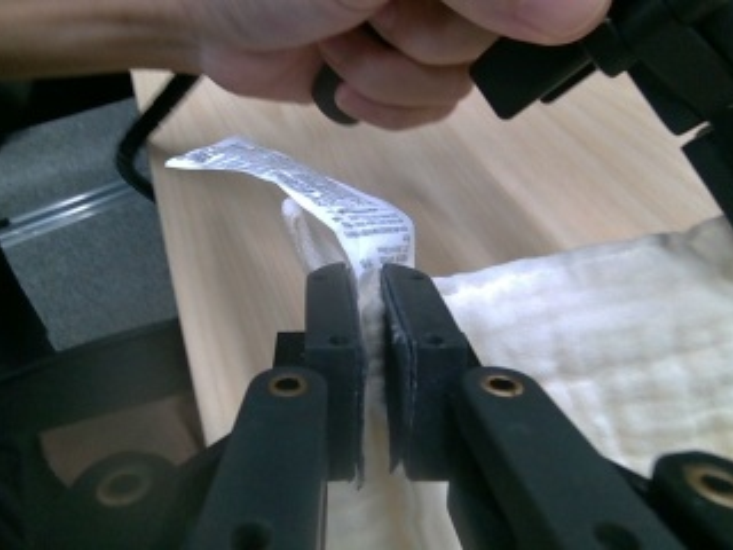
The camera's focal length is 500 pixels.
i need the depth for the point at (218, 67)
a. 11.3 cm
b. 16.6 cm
b

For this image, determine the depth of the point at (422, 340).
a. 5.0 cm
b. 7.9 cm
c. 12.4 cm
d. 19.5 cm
b

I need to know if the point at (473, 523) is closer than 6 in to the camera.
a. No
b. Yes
b

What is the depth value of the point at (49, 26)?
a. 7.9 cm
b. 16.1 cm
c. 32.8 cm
b

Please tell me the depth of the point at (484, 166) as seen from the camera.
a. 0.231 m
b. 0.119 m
a

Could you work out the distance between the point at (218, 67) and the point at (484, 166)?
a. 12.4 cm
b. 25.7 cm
a

